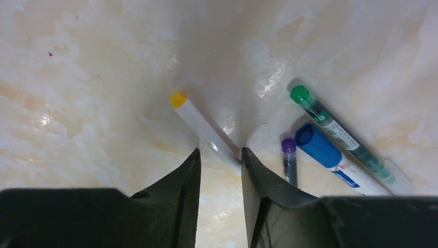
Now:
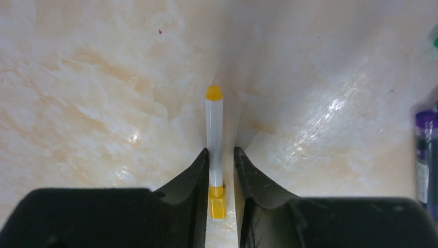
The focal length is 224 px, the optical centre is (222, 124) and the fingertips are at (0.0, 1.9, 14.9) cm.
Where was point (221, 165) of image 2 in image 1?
[127, 178]
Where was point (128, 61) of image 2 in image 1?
[12, 78]
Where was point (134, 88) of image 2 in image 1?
[23, 105]
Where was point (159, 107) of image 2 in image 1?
[57, 125]
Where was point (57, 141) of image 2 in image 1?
out of view
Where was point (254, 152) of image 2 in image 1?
[158, 167]
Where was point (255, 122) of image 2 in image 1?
[157, 142]
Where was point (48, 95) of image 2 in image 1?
out of view
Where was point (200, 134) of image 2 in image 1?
[105, 150]
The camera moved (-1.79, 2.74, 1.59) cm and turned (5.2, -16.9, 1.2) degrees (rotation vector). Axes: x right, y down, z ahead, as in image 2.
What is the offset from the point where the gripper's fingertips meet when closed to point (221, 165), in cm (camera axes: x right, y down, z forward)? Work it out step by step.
In image 1: (127, 178)
Lens distortion: small
Corrected for the turn = (127, 178) rotated by (-5.2, 16.9, -1.2) degrees = (198, 196)
Disparity in y = 196 - 165 = 31 px
Pixels from centre = 196 - 124 = 72 px
Depth = (focal length · move down - pixels from centre · move ahead) / disparity = (224 · 2.74 - 72 · 1.59) / 31 = (613.76 - 114.48) / 31 = 499.28 / 31 = 16.1 cm
Right of the camera = (x - centre x) · depth / focal length = (221 - 222) · 16.1 / 224 = -0.1 cm
Down from the camera = (y - centre y) · depth / focal length = (165 - 124) · 16.1 / 224 = 2.9 cm
Offset = (right, down, depth) - fingertips = (-0.1, 2.9, 16.1) - (0.0, 1.9, 14.9) = (-0.1, 1.0, 1.2) cm
Between the fingers? maybe
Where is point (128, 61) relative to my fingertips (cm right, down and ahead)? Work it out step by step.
In image 1: (12, 78)
Lens distortion: small
Corrected for the turn = (12, 78) rotated by (-5.2, 16.9, -1.2) degrees = (113, 108)
Disparity in y = 108 - 61 = 47 px
Pixels from centre = 108 - 124 = -16 px
Depth = (focal length · move down - pixels from centre · move ahead) / disparity = (224 · 2.74 - (-16) · 1.59) / 47 = (613.76 - (-25.44)) / 47 = 639.2 / 47 = 13.6 cm
Right of the camera = (x - centre x) · depth / focal length = (128 - 222) · 13.6 / 224 = -5.7 cm
Down from the camera = (y - centre y) · depth / focal length = (61 - 124) · 13.6 / 224 = -3.8 cm
Offset = (right, down, depth) - fingertips = (-5.7, -3.8, 13.6) - (0.0, 1.9, 14.9) = (-5.7, -5.7, -1.3) cm
Between the fingers? no
